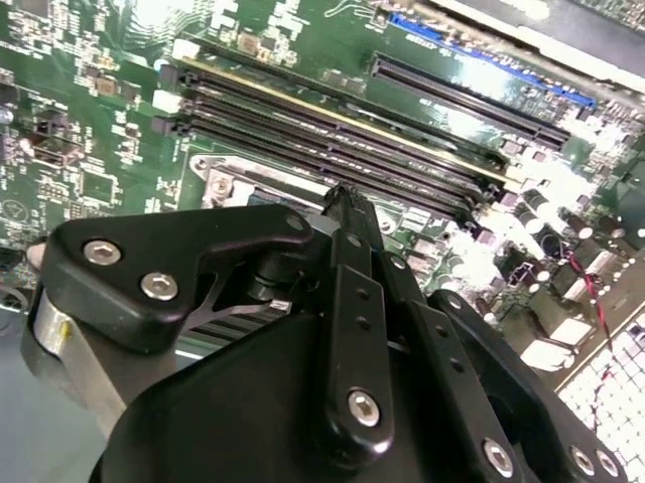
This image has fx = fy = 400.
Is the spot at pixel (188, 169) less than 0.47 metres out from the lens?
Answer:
Yes
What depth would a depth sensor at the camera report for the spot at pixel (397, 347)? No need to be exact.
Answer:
Approximately 0.10 metres
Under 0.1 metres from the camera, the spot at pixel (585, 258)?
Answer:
No
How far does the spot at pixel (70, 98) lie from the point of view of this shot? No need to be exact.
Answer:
Approximately 0.17 metres
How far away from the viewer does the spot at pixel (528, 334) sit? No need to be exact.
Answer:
Approximately 0.21 metres
